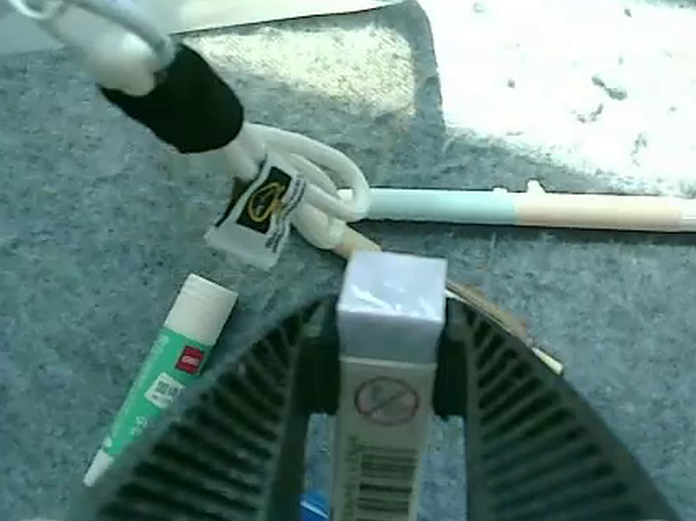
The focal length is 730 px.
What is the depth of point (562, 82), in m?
0.289
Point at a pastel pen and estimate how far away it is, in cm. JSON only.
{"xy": [539, 209], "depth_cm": 26.2}
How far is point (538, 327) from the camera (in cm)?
25.7
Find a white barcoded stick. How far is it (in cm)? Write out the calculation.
Pixel: (378, 433)
Opposite edges: (338, 410), (432, 414)
Span in pixels = √((432 - 338)² + (414 - 410)²) = 94 px
Physical span ≈ 1.6 cm
Distance = focal length × physical span / span in pixels = 730 × 1.6 / 94 = 12.4 cm
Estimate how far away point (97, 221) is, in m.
0.306
